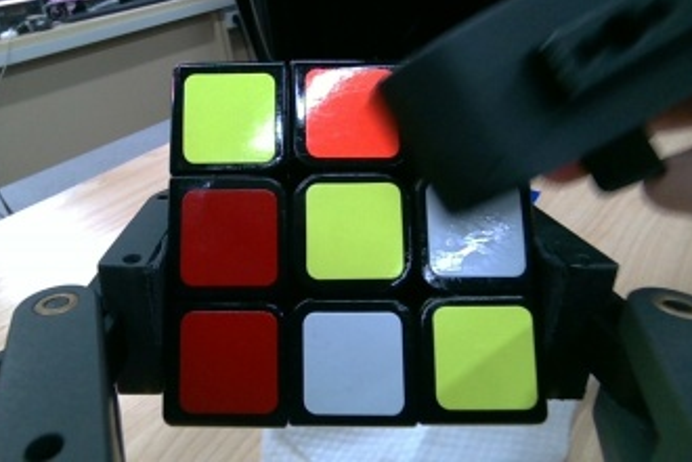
To place the white textured cloth at (481,442) at the horizontal centre of the image, should we move it left or right?
left
Given that the colour cube at (351,299) won't move, must the white textured cloth at (481,442) go left or right to reach it?
left
is the colour cube at (351,299) less than 100 mm across
Yes.
